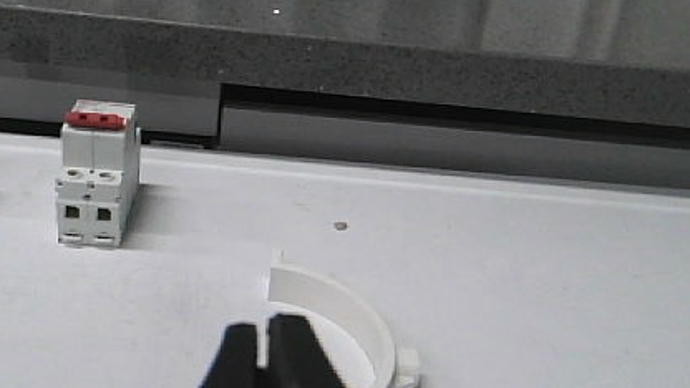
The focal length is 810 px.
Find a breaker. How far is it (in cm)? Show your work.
Position in the image: (98, 133)
Edges: (94, 244), (100, 101)
Apparent size = sqrt((100 - 94)^2 + (244 - 101)^2) = 143 px
Physical size: about 8.3 cm
Distance from the camera = focal length * physical size / apparent size = 810 * 8.3 / 143 = 47.0 cm
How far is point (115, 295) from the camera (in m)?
0.431
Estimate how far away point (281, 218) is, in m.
0.518
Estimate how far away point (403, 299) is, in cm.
45.0
